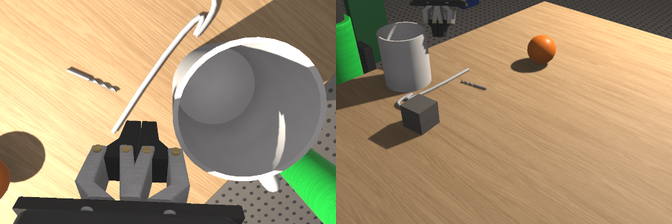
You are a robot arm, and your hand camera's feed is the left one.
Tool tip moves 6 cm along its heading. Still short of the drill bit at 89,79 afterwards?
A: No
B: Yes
B
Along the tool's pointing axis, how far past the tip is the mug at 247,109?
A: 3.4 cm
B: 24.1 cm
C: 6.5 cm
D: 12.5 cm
C
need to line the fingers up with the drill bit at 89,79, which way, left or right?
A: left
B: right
A
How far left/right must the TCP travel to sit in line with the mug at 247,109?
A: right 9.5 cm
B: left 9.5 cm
A
